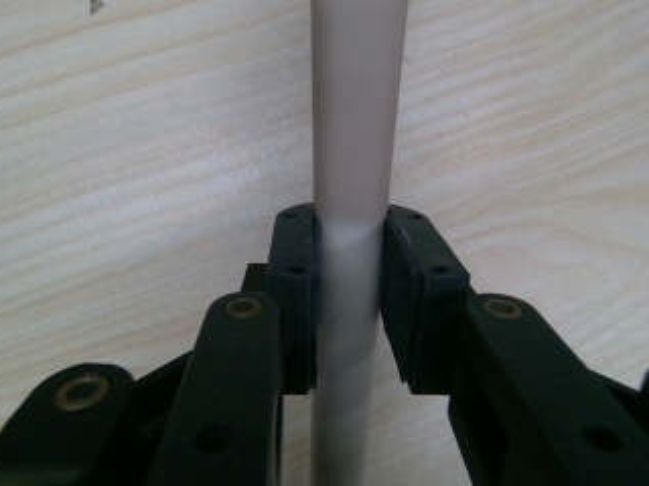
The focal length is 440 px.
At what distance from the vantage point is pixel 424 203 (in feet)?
0.45

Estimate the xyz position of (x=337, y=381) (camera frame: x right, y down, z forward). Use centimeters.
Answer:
(0.3, 3.2, 10.3)

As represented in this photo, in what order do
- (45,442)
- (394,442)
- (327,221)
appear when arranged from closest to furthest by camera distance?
(45,442) < (327,221) < (394,442)

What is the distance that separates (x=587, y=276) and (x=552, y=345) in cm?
8.4

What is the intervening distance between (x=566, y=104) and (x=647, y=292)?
65 millimetres

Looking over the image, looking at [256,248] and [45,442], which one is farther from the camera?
[256,248]

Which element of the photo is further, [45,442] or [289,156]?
[289,156]

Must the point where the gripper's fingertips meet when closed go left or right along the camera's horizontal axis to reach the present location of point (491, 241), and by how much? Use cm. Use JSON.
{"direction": "right", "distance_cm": 4.3}

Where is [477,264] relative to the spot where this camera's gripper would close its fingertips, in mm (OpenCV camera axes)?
(39, 4, 24)

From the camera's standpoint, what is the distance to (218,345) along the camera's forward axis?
0.215 ft

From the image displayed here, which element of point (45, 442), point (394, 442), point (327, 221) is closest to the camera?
point (45, 442)

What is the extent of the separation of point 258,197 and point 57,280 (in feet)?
0.21

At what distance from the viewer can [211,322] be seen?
0.231ft

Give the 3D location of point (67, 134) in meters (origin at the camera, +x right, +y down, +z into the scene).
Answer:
(-0.081, -0.034, 0.136)

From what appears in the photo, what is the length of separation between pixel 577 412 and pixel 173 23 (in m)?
0.15

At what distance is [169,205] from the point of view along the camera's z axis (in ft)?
0.44

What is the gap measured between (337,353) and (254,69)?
9.4 cm

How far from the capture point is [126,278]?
0.13 metres

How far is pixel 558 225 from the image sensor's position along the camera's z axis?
5.43 inches

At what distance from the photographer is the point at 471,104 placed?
142mm

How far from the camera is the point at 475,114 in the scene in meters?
0.14

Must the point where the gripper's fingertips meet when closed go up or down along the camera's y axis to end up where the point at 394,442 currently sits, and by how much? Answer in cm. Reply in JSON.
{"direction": "down", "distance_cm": 5.6}

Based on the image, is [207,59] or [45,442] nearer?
[45,442]

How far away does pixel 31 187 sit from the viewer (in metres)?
0.13

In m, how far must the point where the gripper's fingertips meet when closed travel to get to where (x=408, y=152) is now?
0.04

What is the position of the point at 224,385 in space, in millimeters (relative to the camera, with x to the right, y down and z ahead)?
(-13, 19, 58)
